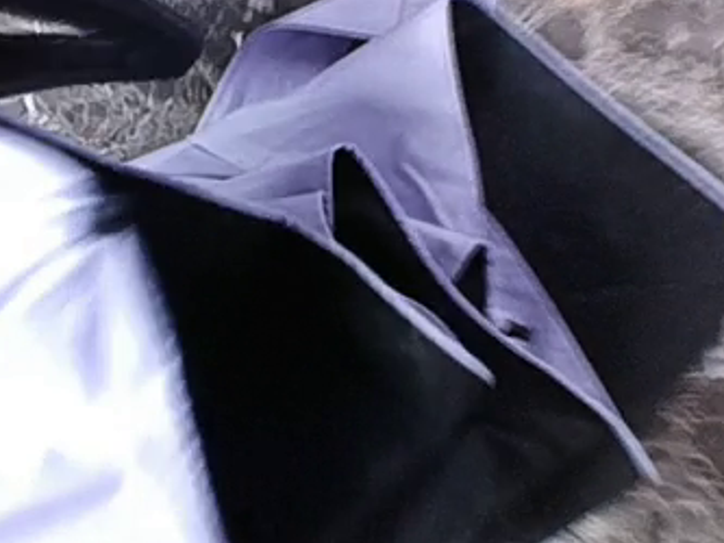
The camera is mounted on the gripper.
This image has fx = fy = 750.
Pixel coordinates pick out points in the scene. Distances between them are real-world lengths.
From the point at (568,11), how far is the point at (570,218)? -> 62 mm.
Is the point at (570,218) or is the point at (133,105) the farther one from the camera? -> The point at (133,105).
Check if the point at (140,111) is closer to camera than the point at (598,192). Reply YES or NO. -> NO.
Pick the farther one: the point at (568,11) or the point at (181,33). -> The point at (568,11).
